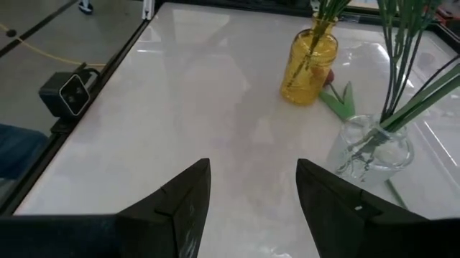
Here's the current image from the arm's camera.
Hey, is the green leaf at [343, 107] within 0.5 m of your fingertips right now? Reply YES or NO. YES.
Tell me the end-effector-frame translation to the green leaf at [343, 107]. Right 0.161 m, down 0.036 m and forward 0.255 m.
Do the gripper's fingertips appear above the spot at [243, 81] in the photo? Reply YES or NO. NO.
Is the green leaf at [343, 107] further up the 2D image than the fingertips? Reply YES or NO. YES.
